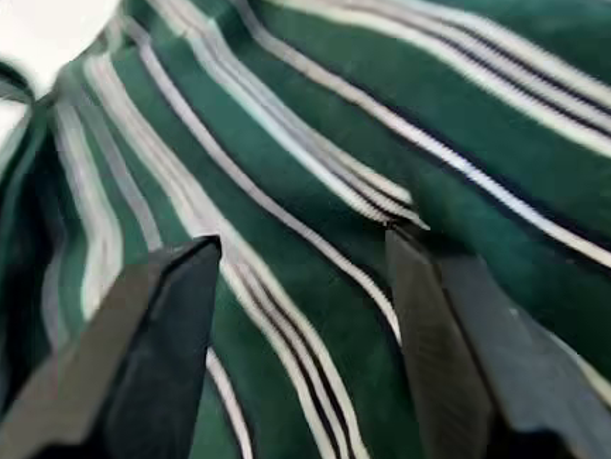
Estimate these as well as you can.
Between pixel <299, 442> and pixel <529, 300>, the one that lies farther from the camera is pixel <299, 442>.
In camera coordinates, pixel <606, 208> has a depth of 8 centimeters.
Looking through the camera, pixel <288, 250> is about 12 centimeters away.
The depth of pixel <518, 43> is 9 centimeters.
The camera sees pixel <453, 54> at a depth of 10 centimeters.
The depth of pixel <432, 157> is 10 centimeters.
